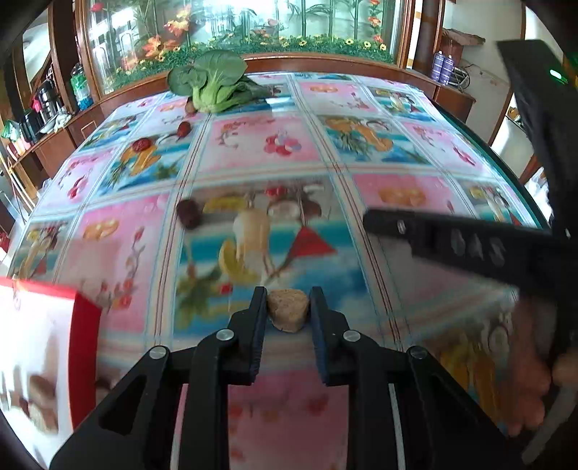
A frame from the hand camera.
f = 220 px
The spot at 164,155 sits 22 cm from the camera.
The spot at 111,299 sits 12 cm from the camera.
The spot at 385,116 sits 30 cm from the camera.
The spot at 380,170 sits 20 cm from the camera.
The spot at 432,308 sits 12 cm from the camera.
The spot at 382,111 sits 31 cm from the camera.
